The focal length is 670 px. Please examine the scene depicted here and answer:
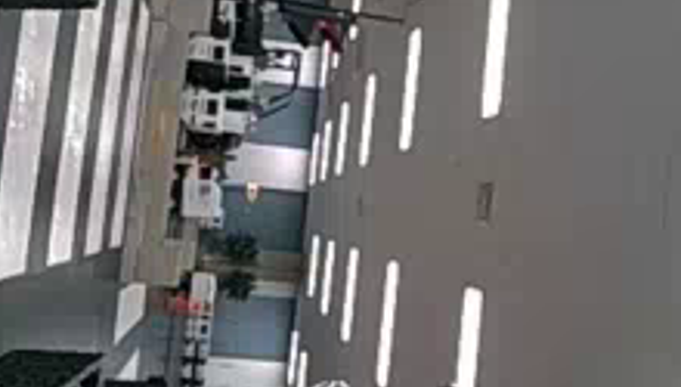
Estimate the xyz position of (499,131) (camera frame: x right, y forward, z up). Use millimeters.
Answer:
(1038, 4366, 406)

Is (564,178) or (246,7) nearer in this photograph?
(564,178)

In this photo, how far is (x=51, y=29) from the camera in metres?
3.539

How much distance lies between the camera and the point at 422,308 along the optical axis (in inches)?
221.04

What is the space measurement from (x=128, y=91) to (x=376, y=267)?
3322 millimetres

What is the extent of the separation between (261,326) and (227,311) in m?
0.779

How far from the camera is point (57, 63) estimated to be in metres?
3.733

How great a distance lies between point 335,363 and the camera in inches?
372.23

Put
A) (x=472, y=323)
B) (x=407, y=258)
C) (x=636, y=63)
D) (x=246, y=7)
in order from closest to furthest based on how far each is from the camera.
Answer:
(x=636, y=63) < (x=472, y=323) < (x=407, y=258) < (x=246, y=7)

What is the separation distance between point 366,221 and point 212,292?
5.252m

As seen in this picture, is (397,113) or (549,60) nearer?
(549,60)

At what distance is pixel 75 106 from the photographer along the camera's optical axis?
417.7 cm

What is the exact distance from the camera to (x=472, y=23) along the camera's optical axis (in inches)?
205.14

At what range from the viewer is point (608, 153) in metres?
3.001

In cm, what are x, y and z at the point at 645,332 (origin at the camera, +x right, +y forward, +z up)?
(118.3, 260.2, -54.0)

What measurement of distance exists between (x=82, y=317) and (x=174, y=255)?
6.206ft

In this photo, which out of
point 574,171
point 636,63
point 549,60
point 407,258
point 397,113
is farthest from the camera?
point 397,113

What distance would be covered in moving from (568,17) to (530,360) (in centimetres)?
184.0

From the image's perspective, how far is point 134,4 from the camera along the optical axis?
5.613m

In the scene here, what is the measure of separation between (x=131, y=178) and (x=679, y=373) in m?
5.307

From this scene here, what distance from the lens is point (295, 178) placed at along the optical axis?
45.338ft

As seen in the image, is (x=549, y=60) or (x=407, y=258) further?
(x=407, y=258)

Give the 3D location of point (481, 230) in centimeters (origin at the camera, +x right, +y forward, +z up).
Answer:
(94.3, 450.9, -24.7)
